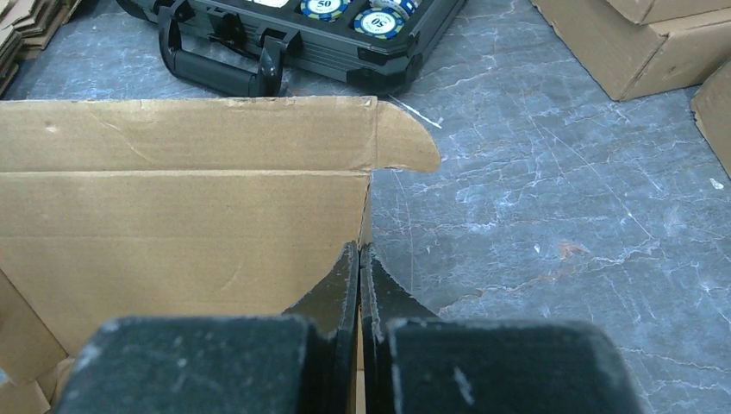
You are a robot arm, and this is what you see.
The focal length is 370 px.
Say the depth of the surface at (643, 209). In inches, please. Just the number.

10.2

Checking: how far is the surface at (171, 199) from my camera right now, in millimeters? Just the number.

164

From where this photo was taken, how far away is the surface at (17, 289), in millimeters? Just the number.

200

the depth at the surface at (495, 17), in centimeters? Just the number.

37.6

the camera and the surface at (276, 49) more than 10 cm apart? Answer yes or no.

Yes

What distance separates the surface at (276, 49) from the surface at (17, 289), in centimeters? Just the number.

23.1

